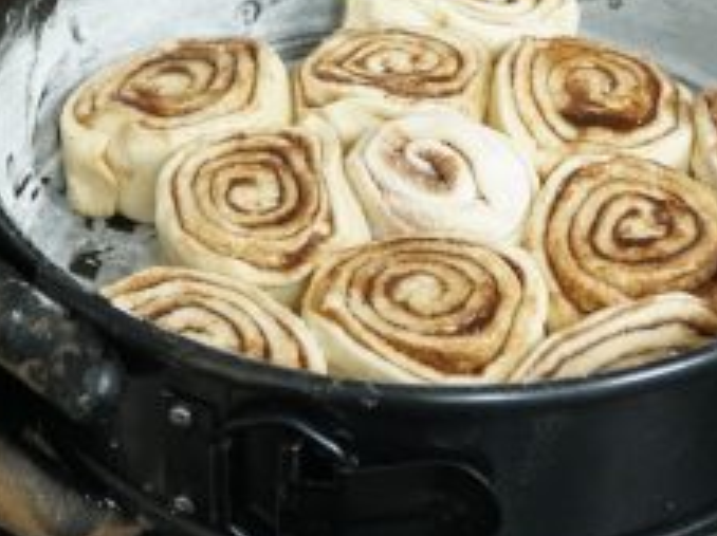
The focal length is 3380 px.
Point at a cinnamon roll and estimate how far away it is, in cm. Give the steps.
Location: (426, 309)
Opposite edges: (302, 312), (544, 309)
Apparent size = √((544 - 302)² + (312 - 309)²) = 242 px
Real size ≈ 7.1 cm
Depth = focal length · real size / apparent size = 3380 · 7.1 / 242 = 99.2 cm
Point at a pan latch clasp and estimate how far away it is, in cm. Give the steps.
Location: (344, 499)
Opposite edges: (230, 480), (499, 521)
Apparent size = √((499 - 230)² + (521 - 480)²) = 272 px
Real size ≈ 7.4 cm
Depth = focal length · real size / apparent size = 3380 · 7.4 / 272 = 92.0 cm
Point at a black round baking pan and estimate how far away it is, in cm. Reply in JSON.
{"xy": [388, 432], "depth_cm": 90.3}
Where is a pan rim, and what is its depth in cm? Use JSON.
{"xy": [455, 391], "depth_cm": 89.1}
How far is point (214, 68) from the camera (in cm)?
109.5
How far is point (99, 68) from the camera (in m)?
1.13
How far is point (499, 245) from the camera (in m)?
1.03
